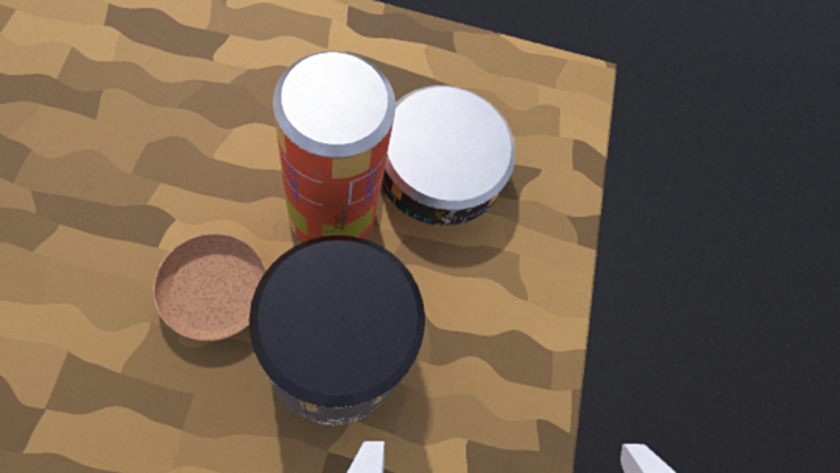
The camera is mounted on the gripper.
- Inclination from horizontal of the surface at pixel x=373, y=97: 0°
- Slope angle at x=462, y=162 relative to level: 0°
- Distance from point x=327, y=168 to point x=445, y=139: 126 millimeters
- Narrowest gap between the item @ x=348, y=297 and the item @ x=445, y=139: 61 millimeters
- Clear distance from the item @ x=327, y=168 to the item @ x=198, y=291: 25 millimeters
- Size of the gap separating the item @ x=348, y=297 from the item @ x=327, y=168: 26 millimeters
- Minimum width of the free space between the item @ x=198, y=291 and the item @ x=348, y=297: 11 millimeters
